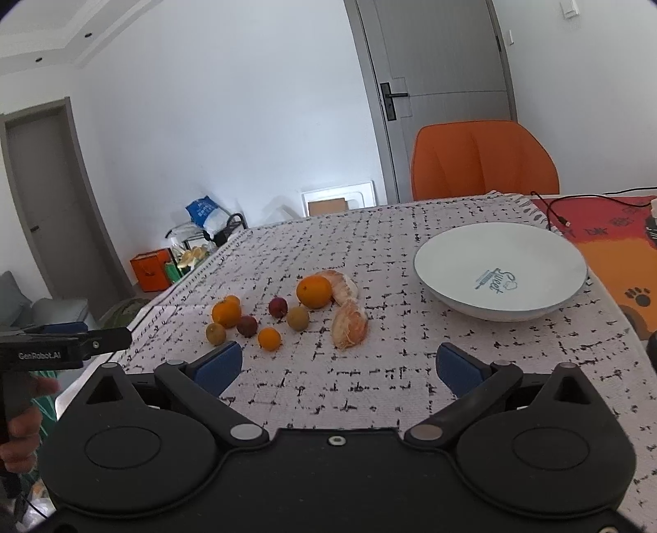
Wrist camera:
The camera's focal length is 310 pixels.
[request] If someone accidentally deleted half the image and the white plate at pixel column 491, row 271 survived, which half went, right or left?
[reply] left
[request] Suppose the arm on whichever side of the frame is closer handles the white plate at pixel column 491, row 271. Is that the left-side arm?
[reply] no
